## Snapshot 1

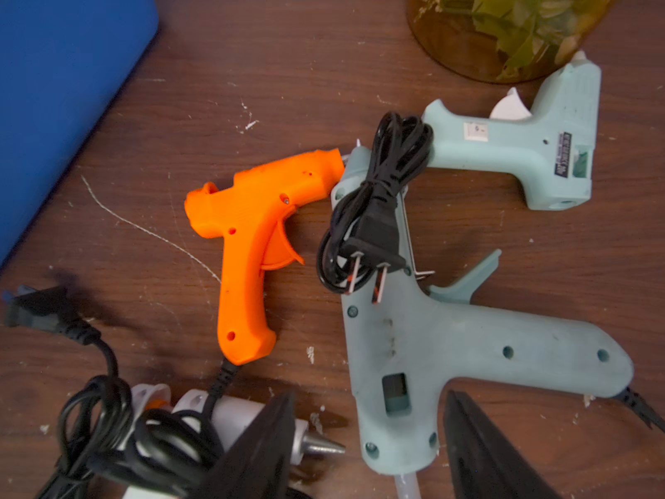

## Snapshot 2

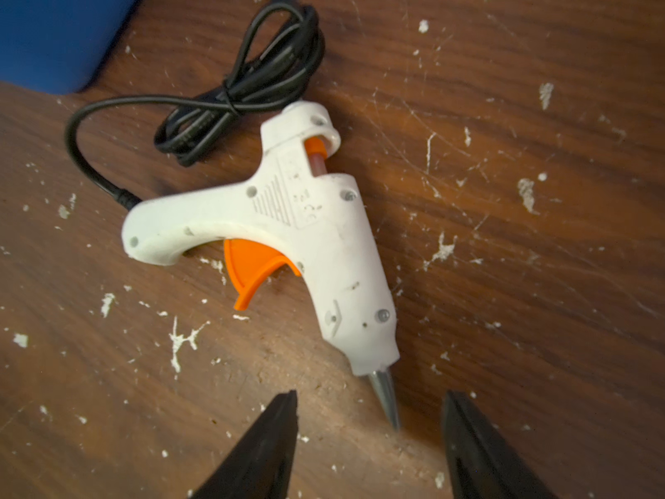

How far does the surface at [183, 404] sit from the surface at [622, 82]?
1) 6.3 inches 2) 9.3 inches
2) 9.3 inches

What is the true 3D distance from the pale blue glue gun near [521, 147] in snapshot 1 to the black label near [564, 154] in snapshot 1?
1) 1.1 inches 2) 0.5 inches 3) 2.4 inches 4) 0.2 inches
1) 1.1 inches

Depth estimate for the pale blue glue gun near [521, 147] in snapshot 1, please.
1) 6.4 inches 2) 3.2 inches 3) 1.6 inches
1) 6.4 inches

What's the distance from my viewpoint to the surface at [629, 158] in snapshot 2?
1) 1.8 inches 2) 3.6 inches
2) 3.6 inches

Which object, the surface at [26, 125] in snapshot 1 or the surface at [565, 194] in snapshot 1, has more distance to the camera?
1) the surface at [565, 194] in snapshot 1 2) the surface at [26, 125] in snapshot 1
2) the surface at [26, 125] in snapshot 1

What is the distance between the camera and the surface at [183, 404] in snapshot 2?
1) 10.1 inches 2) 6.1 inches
2) 6.1 inches

